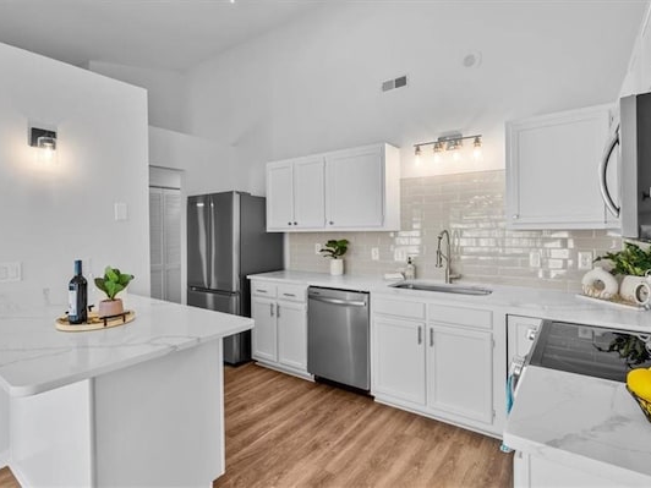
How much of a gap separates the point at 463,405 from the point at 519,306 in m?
0.81

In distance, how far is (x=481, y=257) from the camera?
3069mm

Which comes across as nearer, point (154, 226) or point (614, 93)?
point (614, 93)

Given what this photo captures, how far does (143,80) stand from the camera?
4817 millimetres

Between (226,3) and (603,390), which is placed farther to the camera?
(226,3)

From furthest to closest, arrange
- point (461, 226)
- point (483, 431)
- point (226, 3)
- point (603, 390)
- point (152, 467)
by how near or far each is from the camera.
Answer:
1. point (226, 3)
2. point (461, 226)
3. point (483, 431)
4. point (152, 467)
5. point (603, 390)

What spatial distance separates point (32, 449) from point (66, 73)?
234cm

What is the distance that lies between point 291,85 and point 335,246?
81.1 inches

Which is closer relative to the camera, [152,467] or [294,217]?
[152,467]

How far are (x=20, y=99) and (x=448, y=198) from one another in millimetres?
3214

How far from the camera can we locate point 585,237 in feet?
8.65

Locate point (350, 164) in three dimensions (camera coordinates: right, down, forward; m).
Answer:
(0.24, -0.75, 3.44)

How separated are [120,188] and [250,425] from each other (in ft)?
6.67

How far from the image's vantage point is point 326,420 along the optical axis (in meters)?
2.72

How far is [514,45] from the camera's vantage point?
292 cm

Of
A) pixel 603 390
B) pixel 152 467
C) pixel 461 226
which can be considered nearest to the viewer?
pixel 603 390

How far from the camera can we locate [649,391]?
2.77ft

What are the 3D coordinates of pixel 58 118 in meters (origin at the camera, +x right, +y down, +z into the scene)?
(-1.82, -0.86, 2.49)

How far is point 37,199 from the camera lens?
239cm

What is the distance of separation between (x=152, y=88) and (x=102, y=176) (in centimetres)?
287

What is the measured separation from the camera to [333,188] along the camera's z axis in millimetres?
3562

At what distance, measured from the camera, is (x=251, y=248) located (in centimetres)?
398

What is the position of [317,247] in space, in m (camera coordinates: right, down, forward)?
(-0.09, 0.04, 4.13)
